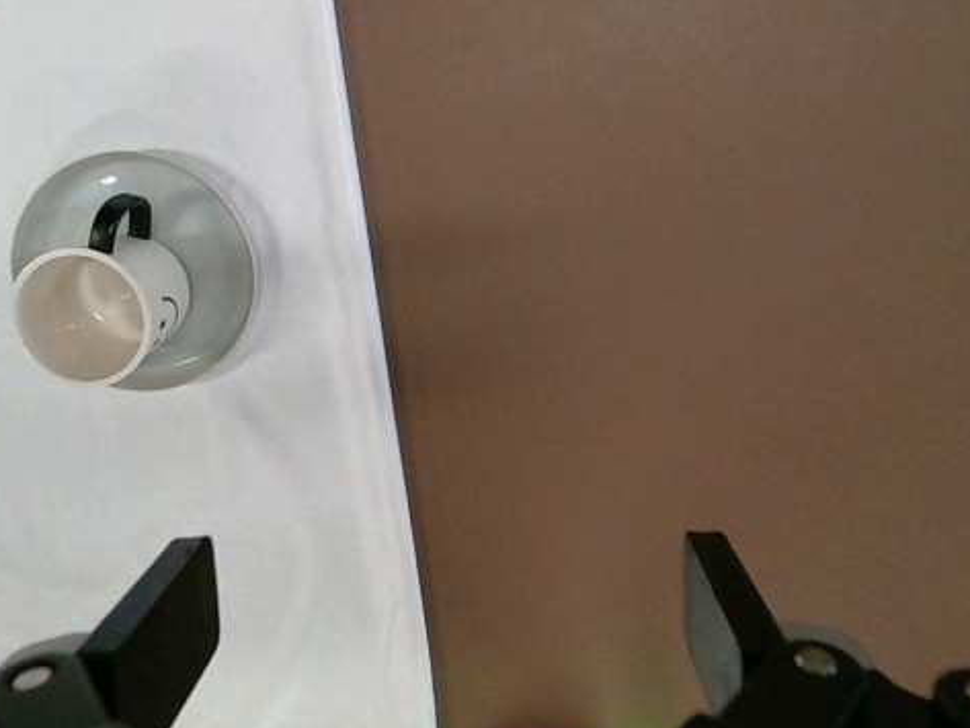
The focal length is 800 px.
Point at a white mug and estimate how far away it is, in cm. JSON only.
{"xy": [99, 306], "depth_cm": 60.1}
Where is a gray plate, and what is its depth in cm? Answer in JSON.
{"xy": [195, 224], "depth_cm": 59.6}
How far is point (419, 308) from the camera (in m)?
0.615
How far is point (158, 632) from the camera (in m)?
0.123
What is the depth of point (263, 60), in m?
0.580
